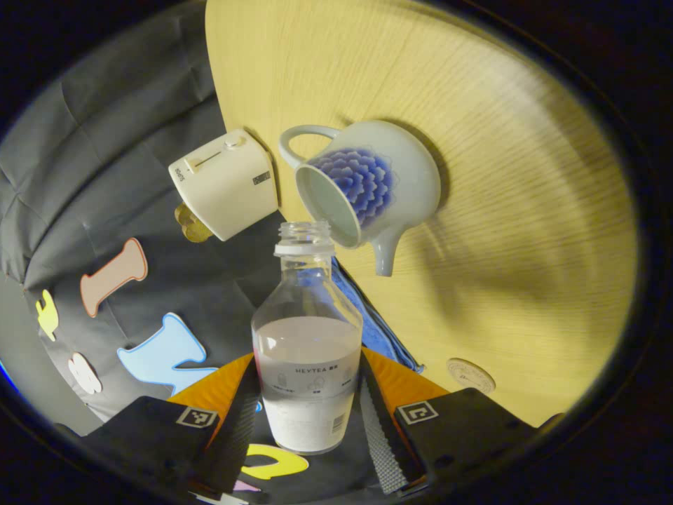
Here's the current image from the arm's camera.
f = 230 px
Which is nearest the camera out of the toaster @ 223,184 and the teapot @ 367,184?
The teapot, by the look of it.
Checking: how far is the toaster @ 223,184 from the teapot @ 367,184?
I get 28.2 cm.
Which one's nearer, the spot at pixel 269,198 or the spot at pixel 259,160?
The spot at pixel 259,160 is the nearer one.
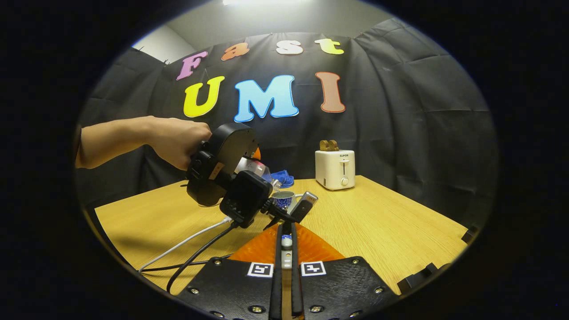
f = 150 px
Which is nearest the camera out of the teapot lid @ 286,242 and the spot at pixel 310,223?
The teapot lid @ 286,242, by the look of it.
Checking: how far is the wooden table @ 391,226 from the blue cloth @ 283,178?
I get 49.6 cm.
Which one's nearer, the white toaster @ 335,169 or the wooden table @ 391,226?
The wooden table is the nearer one.
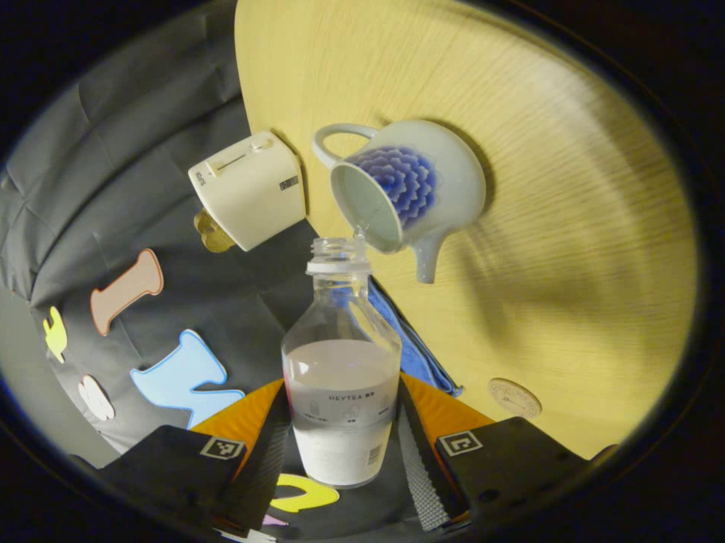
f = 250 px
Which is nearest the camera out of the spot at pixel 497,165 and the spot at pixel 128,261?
The spot at pixel 497,165, by the look of it.
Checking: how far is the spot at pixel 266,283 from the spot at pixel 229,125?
I get 43.0 cm.
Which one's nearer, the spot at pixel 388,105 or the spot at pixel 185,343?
The spot at pixel 388,105 is the nearer one.
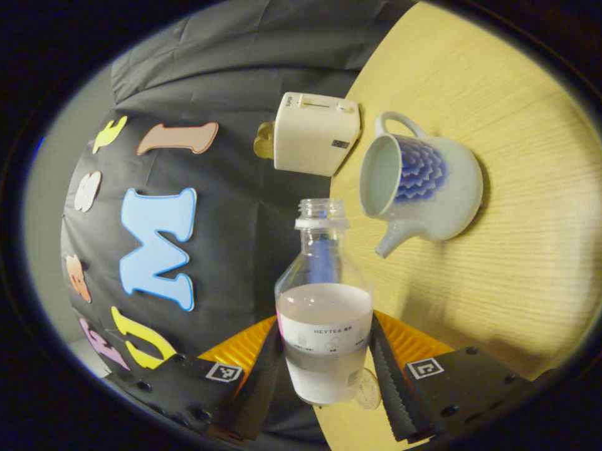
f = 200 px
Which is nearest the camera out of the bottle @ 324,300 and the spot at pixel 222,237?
The bottle @ 324,300, by the look of it.
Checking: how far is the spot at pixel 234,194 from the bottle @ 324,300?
I get 44.3 cm.
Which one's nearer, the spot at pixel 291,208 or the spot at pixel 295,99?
The spot at pixel 295,99 is the nearer one.
